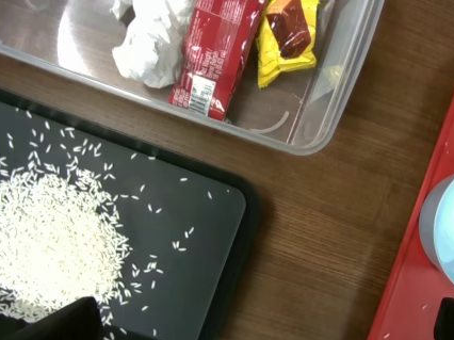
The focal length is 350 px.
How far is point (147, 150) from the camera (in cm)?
29.0
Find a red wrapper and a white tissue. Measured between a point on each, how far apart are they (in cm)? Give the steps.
Red wrapper: pixel (224, 26), depth ≈ 25.0 cm
White tissue: pixel (148, 54), depth ≈ 23.9 cm
Offset in the image plane ≈ 5.7 cm
Depth offset = 25.0 − 23.9 = 1.1 cm
Straight-line distance = √(offset in the image plane² + depth offset²) = √(5.7² + 1.1²) = 5.8 cm
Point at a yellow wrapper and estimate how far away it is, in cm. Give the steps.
Location: (286, 41)
Edges: (257, 43), (313, 43)
Span in the image = 313 − 257 = 56 px
Actual span ≈ 4.5 cm
Distance from the camera = focal length × actual span / span in the image = 350 × 4.5 / 56 = 28.1 cm
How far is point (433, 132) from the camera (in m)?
0.32
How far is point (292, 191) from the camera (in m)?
0.31
